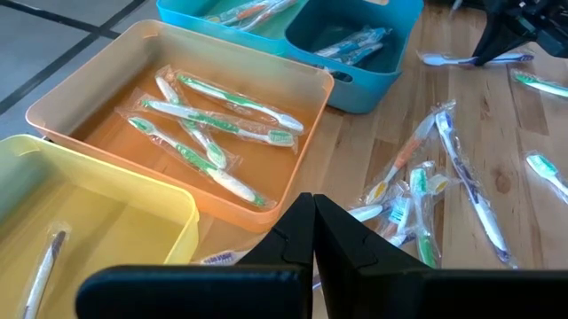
- What is the distance between the camera and the surface at (294, 40)?
A) 368 mm
B) 749 mm
- A
- In terms of depth, which comes first from the camera: the surface at (337, 20) or the surface at (209, 252)?
A) the surface at (337, 20)
B) the surface at (209, 252)
- B
- depth check: the surface at (167, 206) vs the surface at (368, 90), which is farther
A) the surface at (167, 206)
B) the surface at (368, 90)
- B
- What's the distance from my viewpoint to the surface at (431, 171)?
A) 468 mm
B) 323 mm
- B
- Guess how far the surface at (174, 221) is from the lens.
A) 146 mm
B) 40 mm
C) 77 mm
D) 279 mm
- D
